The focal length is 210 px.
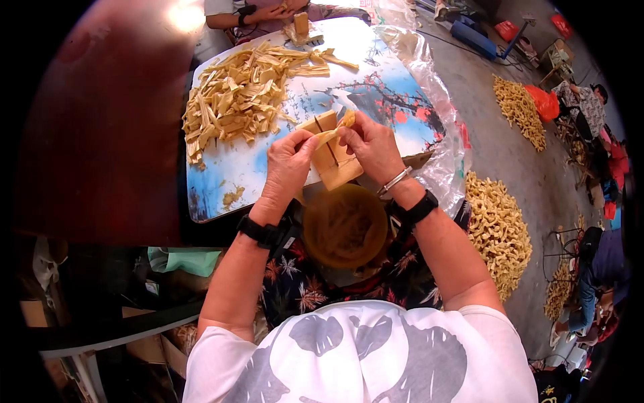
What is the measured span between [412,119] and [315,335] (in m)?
0.440

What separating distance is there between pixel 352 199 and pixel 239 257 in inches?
21.59

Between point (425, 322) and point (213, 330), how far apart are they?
0.291 meters

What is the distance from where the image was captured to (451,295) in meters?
0.265

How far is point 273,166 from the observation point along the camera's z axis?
0.282 metres

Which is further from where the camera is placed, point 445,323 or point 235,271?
point 235,271

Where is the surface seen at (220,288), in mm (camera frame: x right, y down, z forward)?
(-142, 98, 257)

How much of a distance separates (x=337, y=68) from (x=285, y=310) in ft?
1.888

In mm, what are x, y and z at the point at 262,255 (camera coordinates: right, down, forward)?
(-85, 51, 285)

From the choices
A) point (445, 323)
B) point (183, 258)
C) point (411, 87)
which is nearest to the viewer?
point (445, 323)

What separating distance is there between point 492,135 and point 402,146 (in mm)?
939

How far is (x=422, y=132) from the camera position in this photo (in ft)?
1.209

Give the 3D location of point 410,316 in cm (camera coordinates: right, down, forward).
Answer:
(13.5, 14.7, 27.0)

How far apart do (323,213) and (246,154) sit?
350 mm

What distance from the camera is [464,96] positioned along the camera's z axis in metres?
0.814

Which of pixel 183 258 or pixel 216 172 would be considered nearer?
pixel 216 172

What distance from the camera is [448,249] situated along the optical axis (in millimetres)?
250

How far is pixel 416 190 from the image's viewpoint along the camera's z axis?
25.9 cm

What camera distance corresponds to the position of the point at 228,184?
390 mm

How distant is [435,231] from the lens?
0.849ft

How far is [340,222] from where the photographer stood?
0.711 m

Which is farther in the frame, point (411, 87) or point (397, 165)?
point (411, 87)

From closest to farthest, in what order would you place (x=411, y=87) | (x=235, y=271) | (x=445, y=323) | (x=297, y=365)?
(x=297, y=365) → (x=445, y=323) → (x=235, y=271) → (x=411, y=87)
